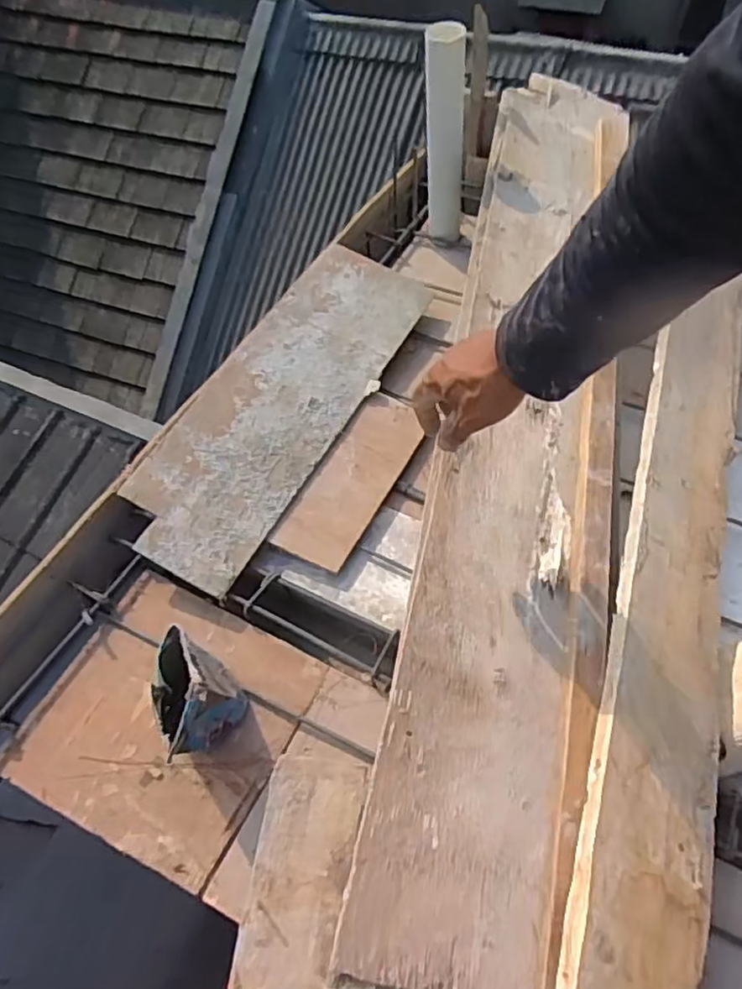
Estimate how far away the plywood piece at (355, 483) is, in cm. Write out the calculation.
Endpoints: (404, 403), (300, 559)
Actual size ≈ 28.2 cm
Apparent size = √((404 - 300)² + (559 - 403)²) = 187 px
Focal length ≈ 650 px
Distance from the camera = focal length × actual size / apparent size = 650 × 28.2 / 187 = 98.0 cm
